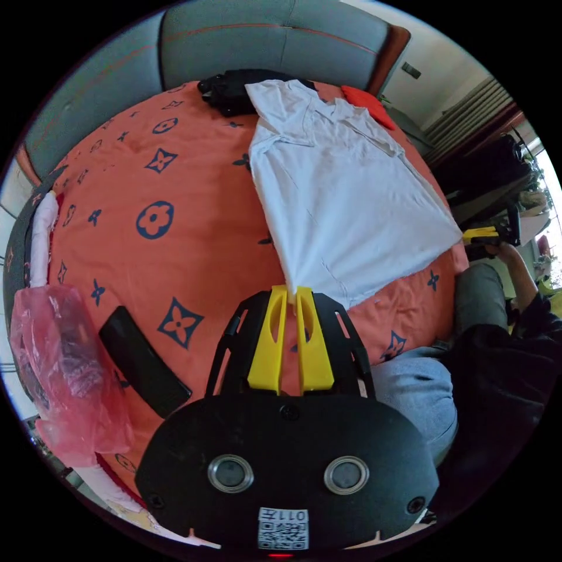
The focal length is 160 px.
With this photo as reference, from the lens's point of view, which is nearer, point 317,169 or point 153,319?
point 153,319

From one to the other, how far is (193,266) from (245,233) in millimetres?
96

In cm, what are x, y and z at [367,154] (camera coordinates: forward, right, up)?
(32.8, 22.9, 35.9)

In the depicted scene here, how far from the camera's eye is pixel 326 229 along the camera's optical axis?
27.4 cm

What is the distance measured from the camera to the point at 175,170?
0.788 ft

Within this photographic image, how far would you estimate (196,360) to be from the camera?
217mm

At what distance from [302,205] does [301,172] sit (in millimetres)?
81

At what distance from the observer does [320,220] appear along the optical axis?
10.79 inches

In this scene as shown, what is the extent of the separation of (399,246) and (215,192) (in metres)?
0.390

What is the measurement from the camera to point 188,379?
0.212 meters

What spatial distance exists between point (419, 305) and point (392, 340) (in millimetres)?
117

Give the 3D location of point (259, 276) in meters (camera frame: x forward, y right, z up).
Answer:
(0.247, -0.037, 0.014)

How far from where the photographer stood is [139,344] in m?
0.198

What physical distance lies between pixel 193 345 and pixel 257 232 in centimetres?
20.2

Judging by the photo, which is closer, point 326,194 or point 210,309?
point 210,309

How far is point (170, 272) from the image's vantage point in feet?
0.730

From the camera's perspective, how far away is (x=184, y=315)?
0.723 feet

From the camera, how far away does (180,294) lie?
22.3cm

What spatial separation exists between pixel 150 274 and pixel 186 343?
0.415 ft

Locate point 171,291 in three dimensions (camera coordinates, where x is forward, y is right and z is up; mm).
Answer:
(221, -172, -8)
